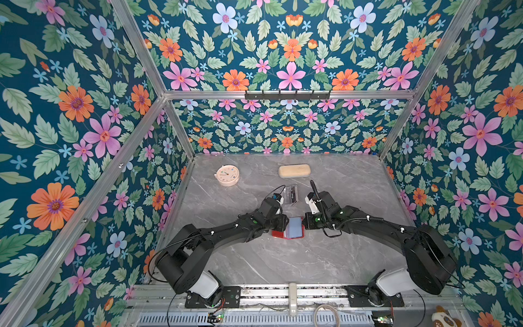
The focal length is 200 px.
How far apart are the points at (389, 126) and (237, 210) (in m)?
0.94
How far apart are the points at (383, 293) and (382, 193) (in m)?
0.55
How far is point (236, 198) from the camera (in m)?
1.04
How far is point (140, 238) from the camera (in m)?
0.84
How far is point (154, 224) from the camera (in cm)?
93.2
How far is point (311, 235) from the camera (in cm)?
91.5
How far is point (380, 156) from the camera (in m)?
1.25
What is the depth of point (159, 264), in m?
0.46
